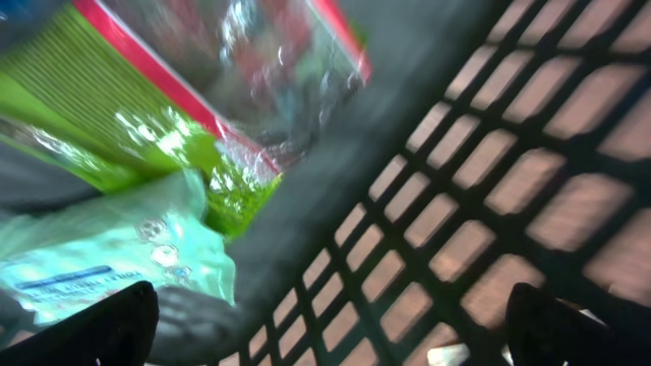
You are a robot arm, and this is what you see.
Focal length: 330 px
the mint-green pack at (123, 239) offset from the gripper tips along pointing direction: 7.6cm
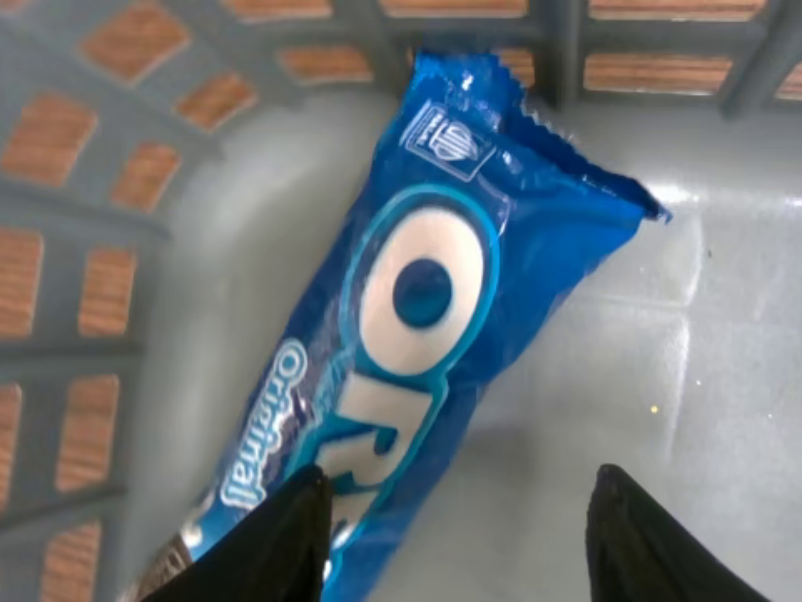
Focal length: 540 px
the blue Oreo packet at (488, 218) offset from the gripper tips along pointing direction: 1.4cm
